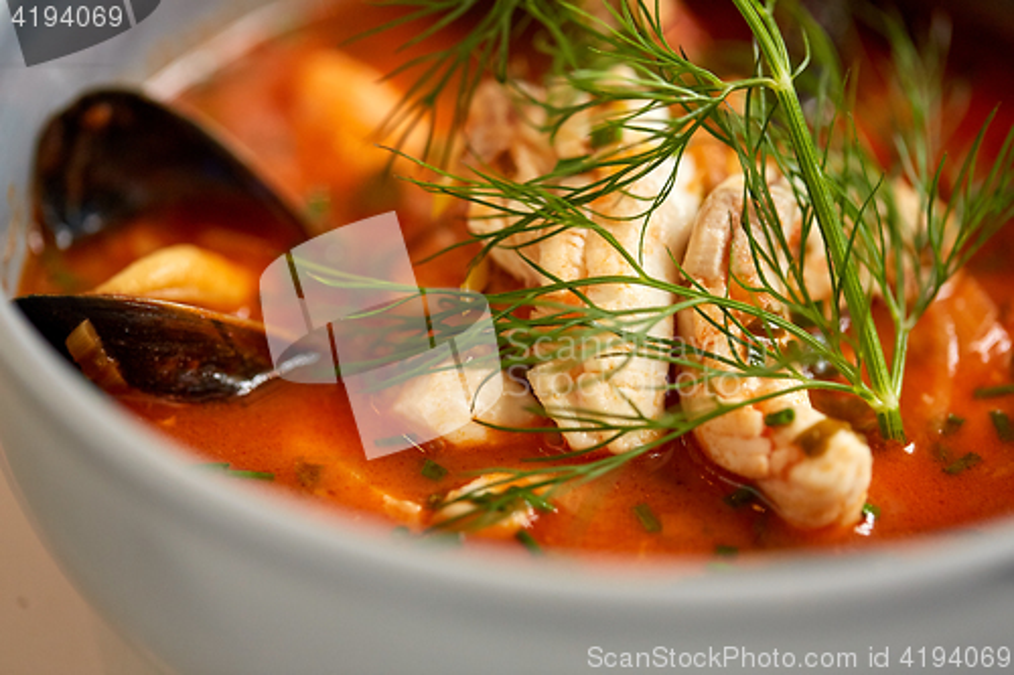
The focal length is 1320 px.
Operator: What would you say the width of the shrimp located at 585,258 is? (Unit: centimetres) Number only.
Robot: 2.2
Operator: Tell me which of the mussel located at 124,187 and the shrimp located at 585,258 sits nearer to the lens.
Robot: shrimp
